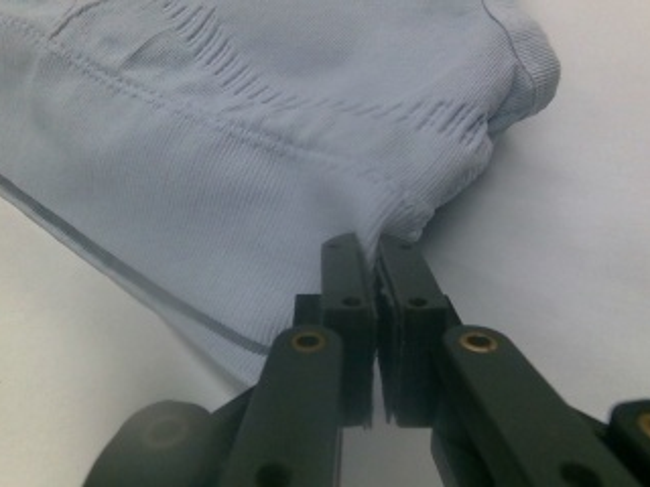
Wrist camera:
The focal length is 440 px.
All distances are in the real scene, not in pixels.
Straight-line distance, the point at 539,70 to the point at 374,425? Answer: 11.0cm.
The point at 362,412 is how far from the camera? Answer: 7.8cm.
What's the depth of the point at 565,181 in this frame? Answer: 17.2cm.
